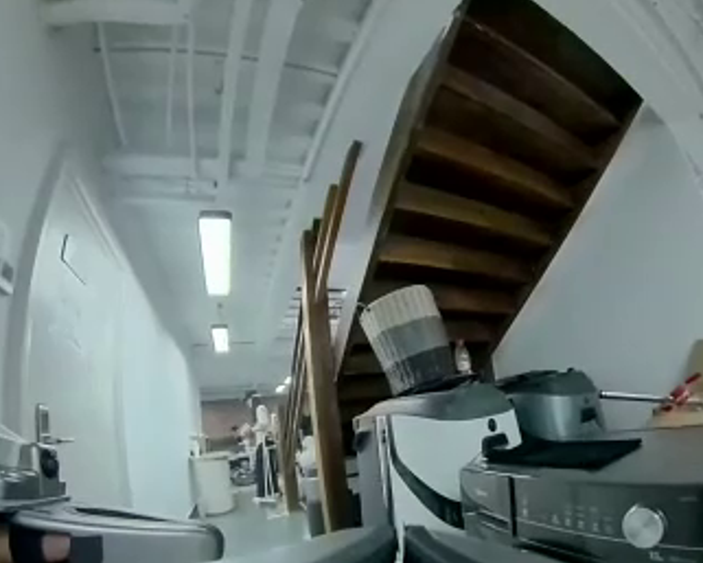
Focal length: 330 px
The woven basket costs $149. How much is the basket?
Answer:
The basket costs $149.
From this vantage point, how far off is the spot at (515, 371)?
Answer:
2.11 metres
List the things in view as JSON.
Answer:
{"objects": ["staircase", "woven basket", "ceiling lights", "door", "wooden railing", "appliance with a control dial", "white bin"]}
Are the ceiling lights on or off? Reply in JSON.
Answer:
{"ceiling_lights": "on"}
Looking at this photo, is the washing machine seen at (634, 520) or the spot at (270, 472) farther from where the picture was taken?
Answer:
The spot at (270, 472)
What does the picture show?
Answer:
A white-walled indoor space with a dark wooden staircase overhead, a door on the left, a lit hallway, and a basket and appliances on the right.
